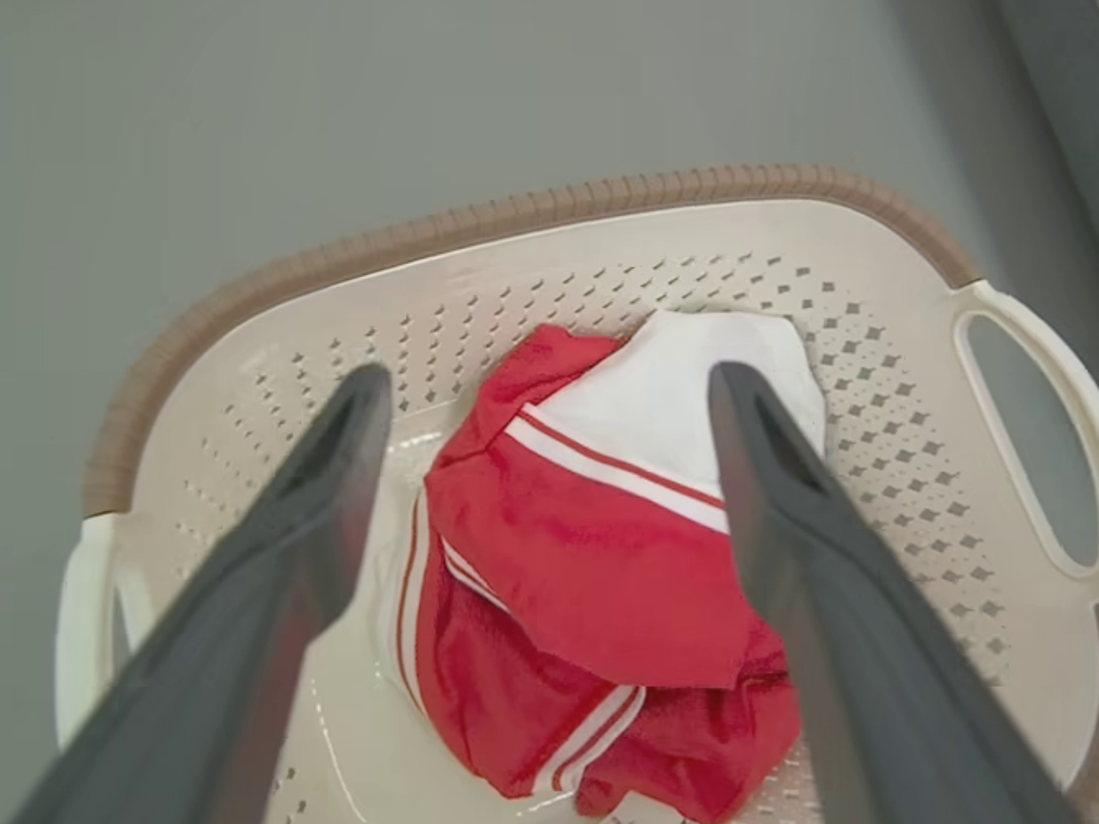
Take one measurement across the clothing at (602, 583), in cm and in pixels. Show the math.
Physical size ~ 18.9 cm
Edges: (583, 811), (622, 346)
Size in the image = sqrt((622 - 583)**2 + (811 - 346)**2) = 467 px
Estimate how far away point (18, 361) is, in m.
0.33
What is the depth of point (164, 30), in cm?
39.0
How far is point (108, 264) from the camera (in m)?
0.35
